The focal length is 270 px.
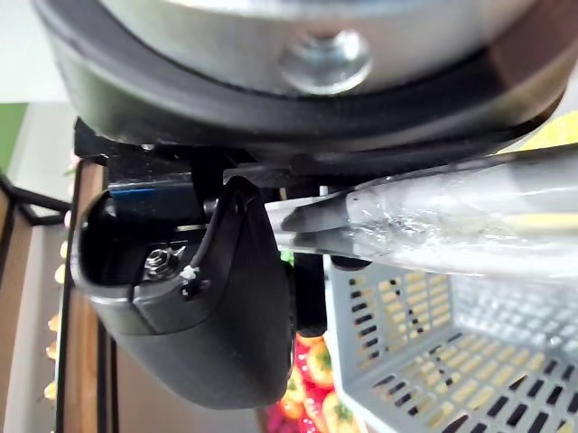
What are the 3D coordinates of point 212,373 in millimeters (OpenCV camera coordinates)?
(-19, 37, 64)

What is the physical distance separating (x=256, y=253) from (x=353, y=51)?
48mm

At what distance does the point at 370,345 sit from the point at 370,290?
0.207 ft

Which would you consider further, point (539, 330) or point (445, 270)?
point (539, 330)

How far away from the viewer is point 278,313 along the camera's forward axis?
0.079 meters

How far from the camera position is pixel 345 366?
288mm

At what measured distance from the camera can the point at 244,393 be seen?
0.073 m

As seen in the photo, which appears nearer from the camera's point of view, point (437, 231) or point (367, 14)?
point (367, 14)

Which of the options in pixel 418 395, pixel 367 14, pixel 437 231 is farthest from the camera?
pixel 418 395

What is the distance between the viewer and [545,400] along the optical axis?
0.762 feet

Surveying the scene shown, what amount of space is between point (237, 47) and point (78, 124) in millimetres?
50

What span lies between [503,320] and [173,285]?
1.270ft

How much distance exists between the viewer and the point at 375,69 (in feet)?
0.157

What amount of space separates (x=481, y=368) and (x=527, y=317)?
0.074 m

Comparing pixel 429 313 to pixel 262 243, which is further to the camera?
pixel 429 313

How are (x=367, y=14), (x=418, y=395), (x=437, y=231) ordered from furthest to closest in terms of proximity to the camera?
(x=418, y=395) → (x=437, y=231) → (x=367, y=14)

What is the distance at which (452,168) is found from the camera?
60 millimetres

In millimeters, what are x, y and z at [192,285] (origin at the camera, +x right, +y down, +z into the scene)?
(-20, 13, 52)

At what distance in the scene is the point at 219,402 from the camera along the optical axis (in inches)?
2.88

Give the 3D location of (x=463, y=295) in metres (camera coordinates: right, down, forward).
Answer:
(0.218, 0.098, 0.349)

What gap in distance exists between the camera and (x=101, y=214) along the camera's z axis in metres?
0.064

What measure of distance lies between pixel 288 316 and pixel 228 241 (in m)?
0.041

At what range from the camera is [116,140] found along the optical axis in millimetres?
60
